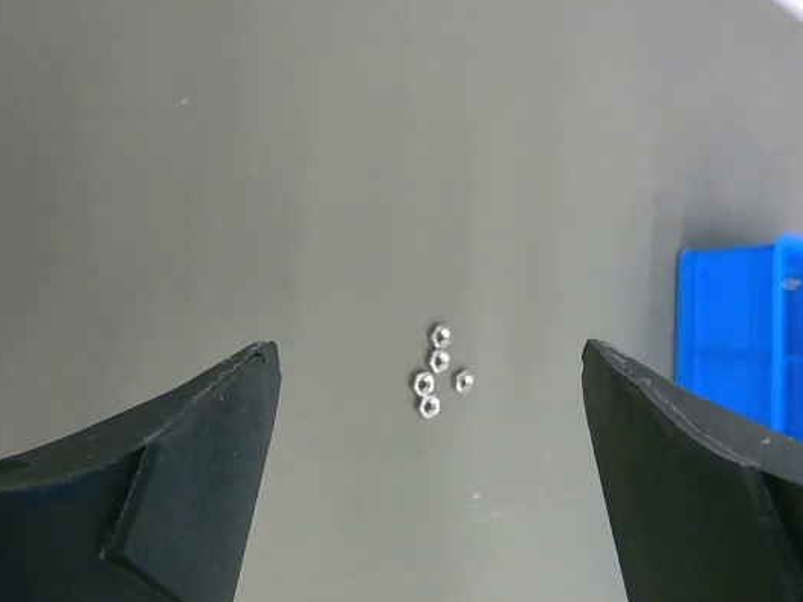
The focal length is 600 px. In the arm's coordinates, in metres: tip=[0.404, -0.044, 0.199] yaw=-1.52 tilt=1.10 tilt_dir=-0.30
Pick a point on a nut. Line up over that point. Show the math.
Nut: at (438, 361)
Spot straight below the gripper: (234, 353)
Error right in the image: about 0.125 m
Error up in the image: about -0.005 m
Image right, in the arm's axes = (cos(yaw), sin(yaw)) = (cos(-1.52), sin(-1.52)) = (0.051, -0.999)
Image up, in the arm's axes = (-sin(yaw), cos(yaw)) = (0.999, 0.051)
Move = error right * image right + error up * image up = 0.125 * (0.051, -0.999) + (-0.005) * (0.999, 0.051) = (0.001, -0.125) m
Goal = tip + move = (0.404, -0.044) + (0.001, -0.125) = (0.405, -0.169) m
Length of the move = sqrt(0.001^2 + (-0.125)^2) = 0.125 m
Lined up to begin with (within 0.02 m)? 0.125 >= 0.02, so no
